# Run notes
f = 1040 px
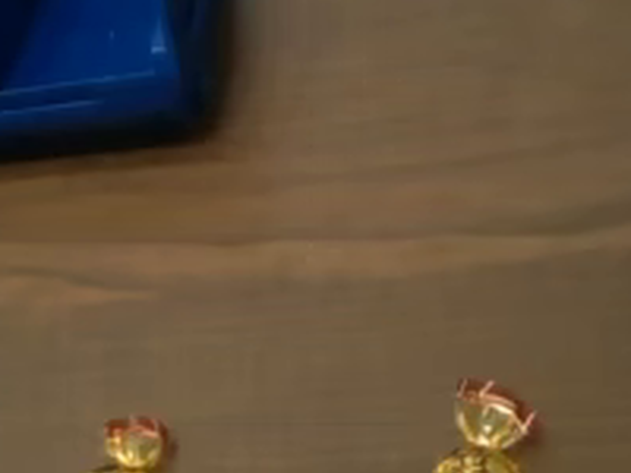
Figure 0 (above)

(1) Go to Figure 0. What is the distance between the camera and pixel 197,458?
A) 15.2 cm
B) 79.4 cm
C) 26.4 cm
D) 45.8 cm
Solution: C)
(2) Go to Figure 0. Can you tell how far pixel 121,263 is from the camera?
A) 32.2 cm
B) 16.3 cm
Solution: A)
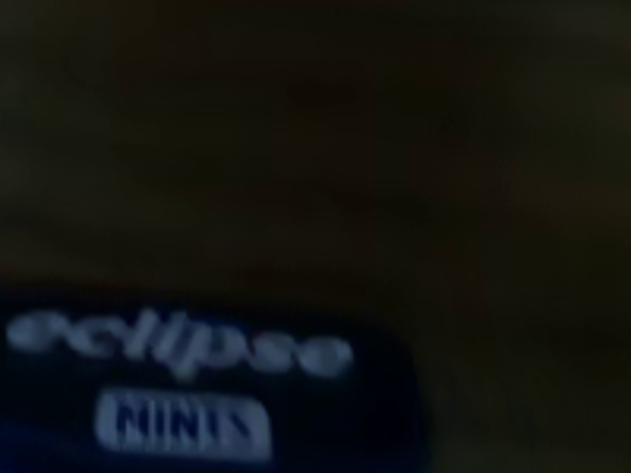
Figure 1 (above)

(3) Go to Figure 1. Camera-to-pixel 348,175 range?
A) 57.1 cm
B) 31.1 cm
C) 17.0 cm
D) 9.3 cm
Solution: D)
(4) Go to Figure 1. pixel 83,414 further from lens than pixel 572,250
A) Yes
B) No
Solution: B)
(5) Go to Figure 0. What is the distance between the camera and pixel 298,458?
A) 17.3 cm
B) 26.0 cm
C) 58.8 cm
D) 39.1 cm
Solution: B)
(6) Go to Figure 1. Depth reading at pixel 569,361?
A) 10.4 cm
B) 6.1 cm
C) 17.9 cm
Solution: A)
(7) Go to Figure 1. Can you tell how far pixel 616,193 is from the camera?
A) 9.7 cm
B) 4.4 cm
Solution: A)
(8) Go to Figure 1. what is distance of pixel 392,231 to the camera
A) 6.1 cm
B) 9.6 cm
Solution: B)
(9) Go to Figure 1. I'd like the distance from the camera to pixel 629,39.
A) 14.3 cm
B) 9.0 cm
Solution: B)
